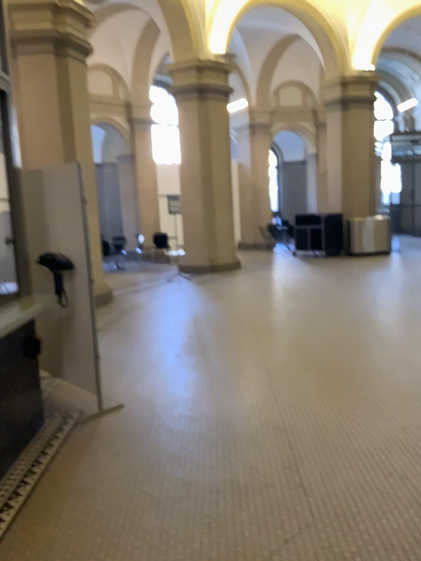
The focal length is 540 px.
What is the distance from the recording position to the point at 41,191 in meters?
4.54

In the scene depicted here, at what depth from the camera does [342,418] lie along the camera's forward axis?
12.4ft

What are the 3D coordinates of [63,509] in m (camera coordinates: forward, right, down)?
(2.86, -0.76, 1.19)

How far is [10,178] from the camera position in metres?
4.38

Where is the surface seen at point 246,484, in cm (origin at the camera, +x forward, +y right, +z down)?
(299, 20, 112)

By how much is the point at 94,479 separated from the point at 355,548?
4.90 feet

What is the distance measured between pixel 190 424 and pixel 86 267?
1452mm

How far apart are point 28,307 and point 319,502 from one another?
2271 millimetres

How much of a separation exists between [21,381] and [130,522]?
1.44 m

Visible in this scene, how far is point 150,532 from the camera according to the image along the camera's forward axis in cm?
263

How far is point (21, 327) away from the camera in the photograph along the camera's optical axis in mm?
3747

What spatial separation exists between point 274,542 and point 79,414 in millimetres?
2094

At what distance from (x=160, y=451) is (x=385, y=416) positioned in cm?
157

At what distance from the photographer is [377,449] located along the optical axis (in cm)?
332

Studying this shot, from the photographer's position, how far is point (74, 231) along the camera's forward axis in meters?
4.13

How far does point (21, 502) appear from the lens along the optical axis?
2.96m

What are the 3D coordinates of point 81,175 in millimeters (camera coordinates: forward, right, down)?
(4127, -974, -792)

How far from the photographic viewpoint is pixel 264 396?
4281 millimetres
